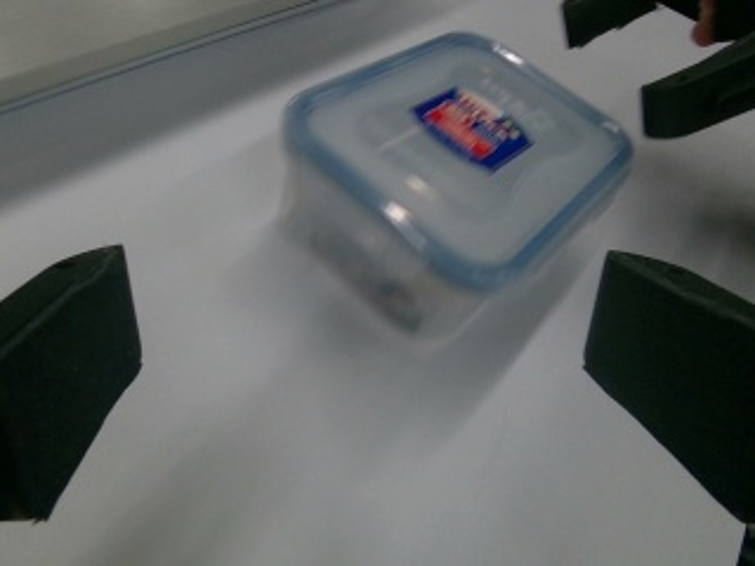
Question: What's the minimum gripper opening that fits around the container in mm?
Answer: 87 millimetres

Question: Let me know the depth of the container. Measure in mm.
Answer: 158 millimetres

